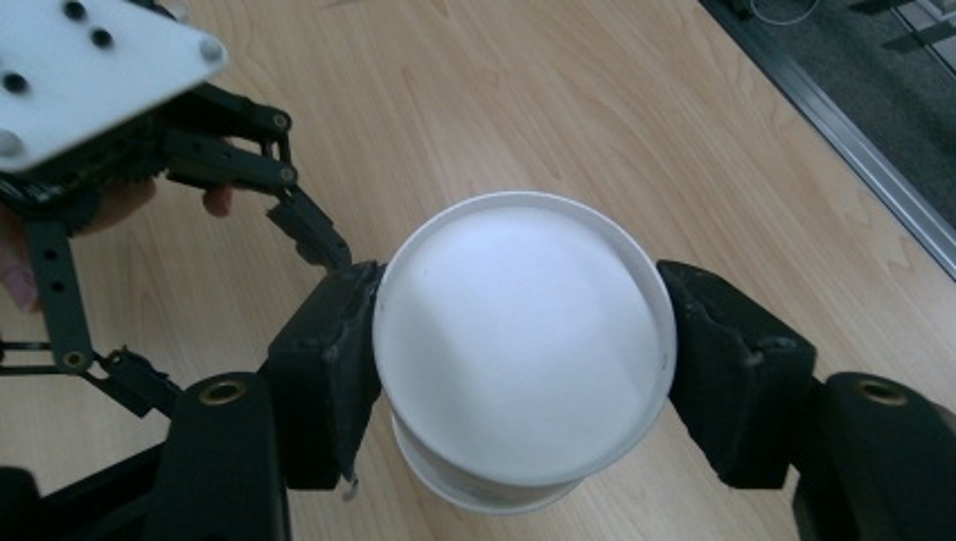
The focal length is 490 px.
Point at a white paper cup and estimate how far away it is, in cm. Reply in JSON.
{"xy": [526, 341], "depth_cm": 8.8}
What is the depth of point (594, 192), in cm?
33.8
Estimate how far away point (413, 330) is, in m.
0.09
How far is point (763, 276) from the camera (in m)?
0.32
